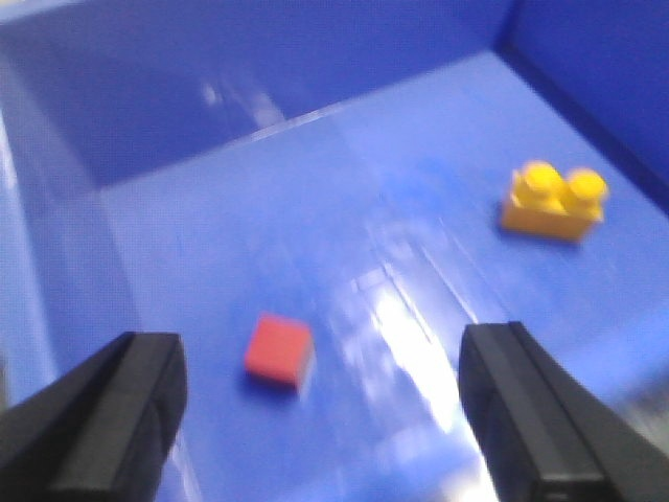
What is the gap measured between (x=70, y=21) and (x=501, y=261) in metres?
0.330

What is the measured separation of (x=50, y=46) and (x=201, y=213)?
0.158m

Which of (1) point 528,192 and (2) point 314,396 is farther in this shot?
(1) point 528,192

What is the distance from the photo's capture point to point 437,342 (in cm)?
34.7

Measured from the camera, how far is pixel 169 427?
107mm

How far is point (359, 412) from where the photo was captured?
0.325 metres

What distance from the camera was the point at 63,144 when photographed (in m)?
0.377

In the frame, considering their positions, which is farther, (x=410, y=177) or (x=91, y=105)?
(x=410, y=177)

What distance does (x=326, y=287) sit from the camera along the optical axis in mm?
377

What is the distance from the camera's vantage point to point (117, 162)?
416mm

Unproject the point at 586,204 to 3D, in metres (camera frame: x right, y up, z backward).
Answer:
(0.187, 0.019, -0.362)

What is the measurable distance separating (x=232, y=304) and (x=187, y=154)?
0.146 m

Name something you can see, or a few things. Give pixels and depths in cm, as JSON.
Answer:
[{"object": "bright yellow studded toy brick", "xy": [553, 202], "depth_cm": 37.1}, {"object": "small plain red cube", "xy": [280, 350], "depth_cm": 32.1}]

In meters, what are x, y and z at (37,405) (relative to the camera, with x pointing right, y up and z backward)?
(-0.045, -0.028, -0.084)

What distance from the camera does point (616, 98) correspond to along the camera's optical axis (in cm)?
42.5

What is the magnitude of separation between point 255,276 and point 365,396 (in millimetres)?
119

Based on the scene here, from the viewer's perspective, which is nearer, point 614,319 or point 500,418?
point 500,418

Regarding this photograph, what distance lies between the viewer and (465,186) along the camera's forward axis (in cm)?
42.1
